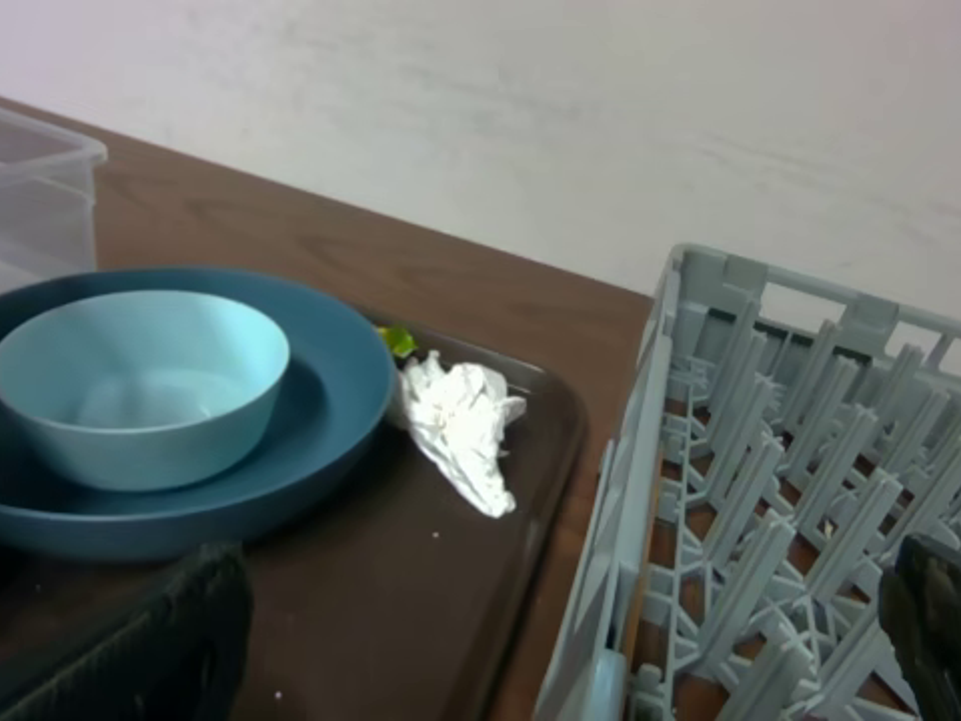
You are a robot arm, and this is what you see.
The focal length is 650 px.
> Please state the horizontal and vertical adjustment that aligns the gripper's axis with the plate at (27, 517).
Left 17.8 centimetres / down 6.7 centimetres
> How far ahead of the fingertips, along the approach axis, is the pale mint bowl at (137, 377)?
Roughly 23.4 centimetres
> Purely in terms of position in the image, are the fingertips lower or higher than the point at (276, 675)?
Higher
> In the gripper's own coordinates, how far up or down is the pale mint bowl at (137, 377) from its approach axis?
Down 8.1 centimetres
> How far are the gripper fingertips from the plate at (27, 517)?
Roughly 21.5 centimetres
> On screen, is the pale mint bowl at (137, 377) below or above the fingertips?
Above
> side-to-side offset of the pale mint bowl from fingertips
Left 22.5 centimetres
